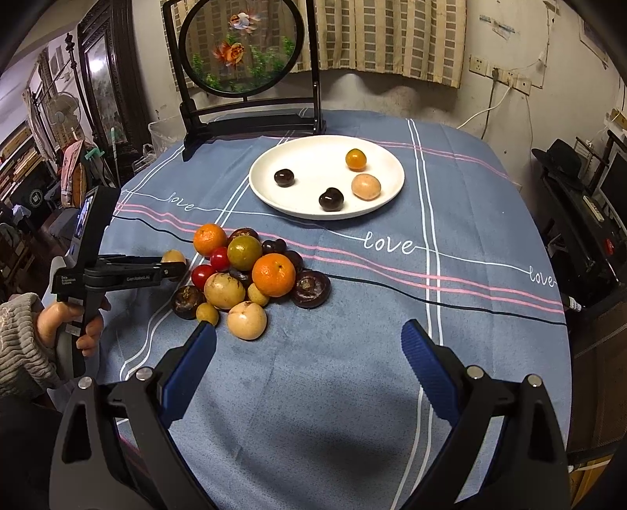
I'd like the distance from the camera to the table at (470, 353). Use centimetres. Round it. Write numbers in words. nineteen centimetres
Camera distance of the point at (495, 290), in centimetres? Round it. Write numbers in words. twenty-three centimetres
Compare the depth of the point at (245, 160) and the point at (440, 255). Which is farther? the point at (245, 160)
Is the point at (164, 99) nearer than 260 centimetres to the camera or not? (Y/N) Y
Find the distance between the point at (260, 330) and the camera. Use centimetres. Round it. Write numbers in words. twenty-three centimetres
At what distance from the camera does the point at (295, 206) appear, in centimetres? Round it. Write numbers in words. thirty-five centimetres
